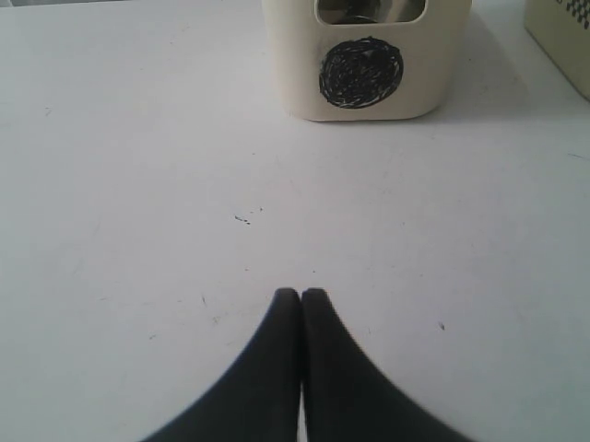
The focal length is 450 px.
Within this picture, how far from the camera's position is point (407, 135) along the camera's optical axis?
38.7 cm

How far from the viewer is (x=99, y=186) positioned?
0.353 meters

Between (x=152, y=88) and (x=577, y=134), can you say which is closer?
(x=577, y=134)

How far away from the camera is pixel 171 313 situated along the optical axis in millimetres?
264

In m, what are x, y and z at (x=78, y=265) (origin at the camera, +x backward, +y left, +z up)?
(-0.294, 0.138, -0.042)

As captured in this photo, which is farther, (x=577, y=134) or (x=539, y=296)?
(x=577, y=134)

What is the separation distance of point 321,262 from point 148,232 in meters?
0.121

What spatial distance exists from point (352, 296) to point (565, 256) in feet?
0.452

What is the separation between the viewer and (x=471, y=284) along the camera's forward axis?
27.2 centimetres

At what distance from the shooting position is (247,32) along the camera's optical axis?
1.804 ft

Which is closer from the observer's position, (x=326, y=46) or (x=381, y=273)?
(x=381, y=273)

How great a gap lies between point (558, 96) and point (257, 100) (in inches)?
10.98

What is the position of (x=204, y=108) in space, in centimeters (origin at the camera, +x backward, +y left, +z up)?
(-43.3, 8.5, 8.8)

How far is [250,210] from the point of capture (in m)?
0.326

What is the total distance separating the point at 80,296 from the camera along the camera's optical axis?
10.82 inches

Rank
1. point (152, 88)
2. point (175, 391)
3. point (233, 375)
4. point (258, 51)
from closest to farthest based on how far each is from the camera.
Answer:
1. point (233, 375)
2. point (175, 391)
3. point (152, 88)
4. point (258, 51)

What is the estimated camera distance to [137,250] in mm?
301

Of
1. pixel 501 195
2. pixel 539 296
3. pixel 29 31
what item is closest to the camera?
pixel 539 296

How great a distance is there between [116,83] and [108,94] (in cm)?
2.3

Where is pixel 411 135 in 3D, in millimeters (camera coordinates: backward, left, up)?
(-387, -101, 55)

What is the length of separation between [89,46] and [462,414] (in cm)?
53.6

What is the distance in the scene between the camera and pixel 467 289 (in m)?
0.269
